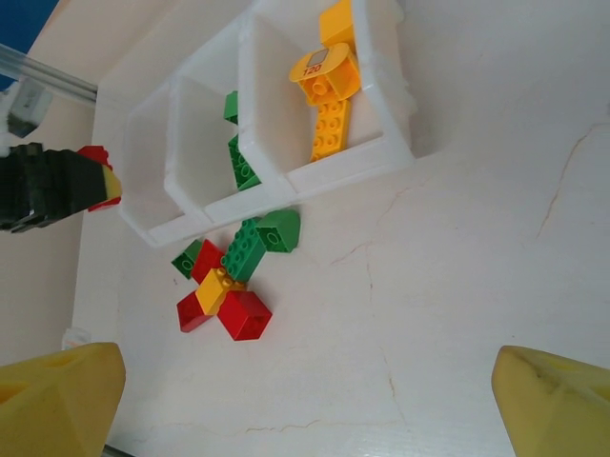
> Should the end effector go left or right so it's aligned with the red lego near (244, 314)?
left
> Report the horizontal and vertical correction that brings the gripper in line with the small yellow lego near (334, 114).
right: 24 mm and up: 12 mm
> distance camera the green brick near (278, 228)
342 mm
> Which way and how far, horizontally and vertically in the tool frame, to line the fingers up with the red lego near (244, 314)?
left: 58 mm and down: 158 mm
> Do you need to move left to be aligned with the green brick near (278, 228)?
yes
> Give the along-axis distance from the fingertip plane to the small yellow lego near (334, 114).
280 mm
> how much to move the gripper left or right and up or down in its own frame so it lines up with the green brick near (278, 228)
left: 26 mm and down: 82 mm
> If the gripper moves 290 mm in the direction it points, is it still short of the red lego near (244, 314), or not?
no
